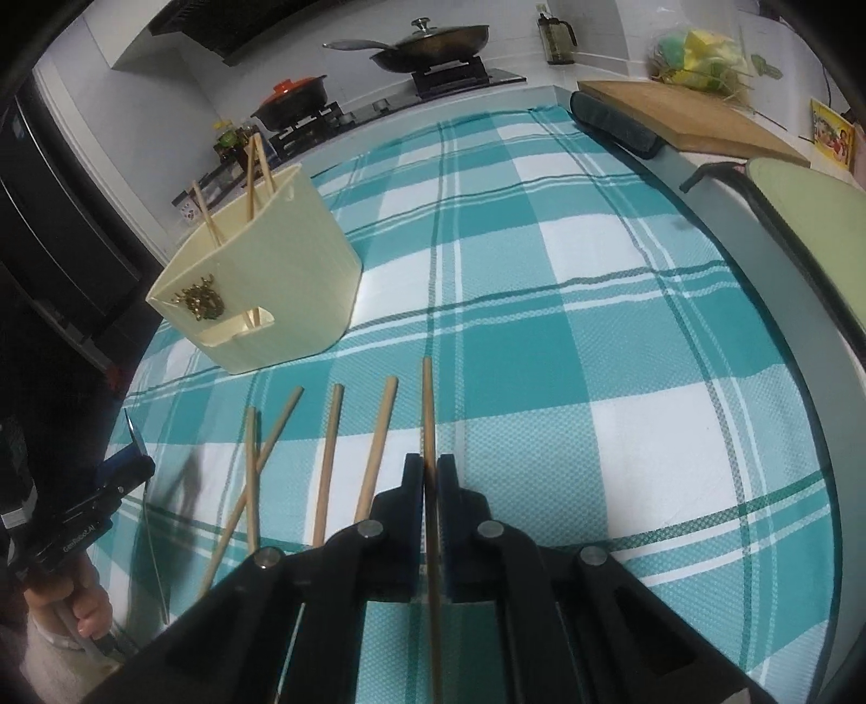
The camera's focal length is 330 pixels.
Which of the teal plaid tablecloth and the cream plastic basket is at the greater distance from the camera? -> I think the cream plastic basket.
